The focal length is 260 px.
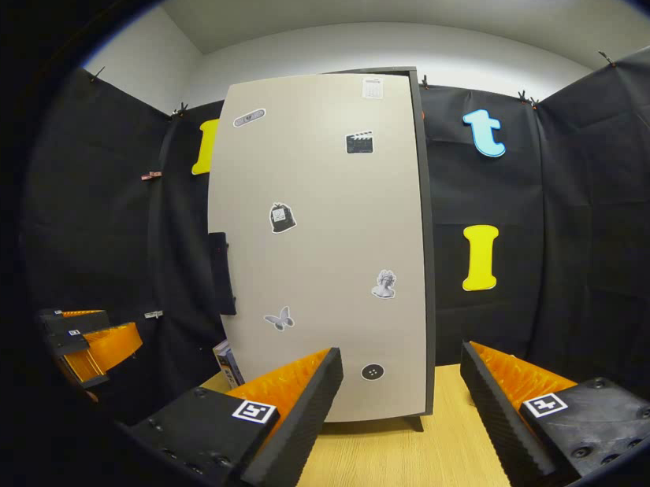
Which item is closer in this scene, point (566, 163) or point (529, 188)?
point (566, 163)

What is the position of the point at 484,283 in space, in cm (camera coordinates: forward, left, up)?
(93.1, -68.6, -21.1)

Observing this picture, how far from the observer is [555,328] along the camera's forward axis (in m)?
0.730

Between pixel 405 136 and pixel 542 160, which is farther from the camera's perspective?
pixel 542 160

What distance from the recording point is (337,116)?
38.0cm

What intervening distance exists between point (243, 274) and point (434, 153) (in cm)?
96.4

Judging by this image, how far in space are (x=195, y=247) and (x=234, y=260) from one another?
0.799 m

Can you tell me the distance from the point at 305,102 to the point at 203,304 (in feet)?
3.403

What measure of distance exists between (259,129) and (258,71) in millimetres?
1254

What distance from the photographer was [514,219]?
898 mm

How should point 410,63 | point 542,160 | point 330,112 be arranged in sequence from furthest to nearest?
point 410,63 → point 542,160 → point 330,112

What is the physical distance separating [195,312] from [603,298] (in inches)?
66.83

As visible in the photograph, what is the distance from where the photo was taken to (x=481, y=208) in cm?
93.1

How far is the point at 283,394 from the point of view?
3.86 inches

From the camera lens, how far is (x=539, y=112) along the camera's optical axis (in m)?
0.821

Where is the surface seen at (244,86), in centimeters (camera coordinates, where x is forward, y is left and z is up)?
(37.5, 17.7, 32.3)

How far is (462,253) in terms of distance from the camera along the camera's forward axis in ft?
3.117

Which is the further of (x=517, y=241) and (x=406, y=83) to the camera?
(x=517, y=241)

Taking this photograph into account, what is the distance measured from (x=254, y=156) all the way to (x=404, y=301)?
1.181ft

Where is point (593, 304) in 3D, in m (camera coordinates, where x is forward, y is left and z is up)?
(0.524, -0.990, -0.295)

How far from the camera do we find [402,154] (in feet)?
1.262

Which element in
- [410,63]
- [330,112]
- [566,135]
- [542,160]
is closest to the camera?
[330,112]

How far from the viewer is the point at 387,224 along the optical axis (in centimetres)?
38.6
